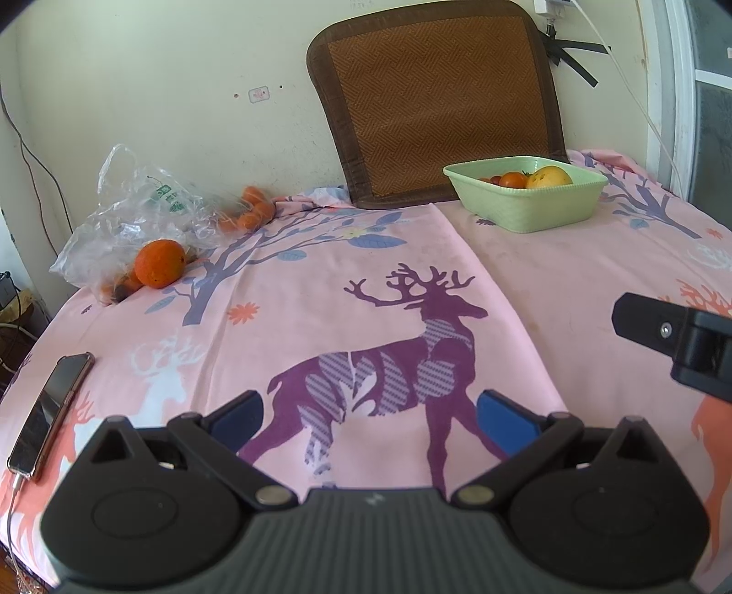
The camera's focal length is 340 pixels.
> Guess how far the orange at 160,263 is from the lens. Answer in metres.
Approximately 0.372 m
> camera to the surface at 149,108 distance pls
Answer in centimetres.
Approximately 43.0 cm
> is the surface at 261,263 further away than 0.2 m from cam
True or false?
True
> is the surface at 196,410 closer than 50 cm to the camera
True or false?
True
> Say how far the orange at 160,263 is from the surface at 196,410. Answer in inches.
Approximately 10.0 in
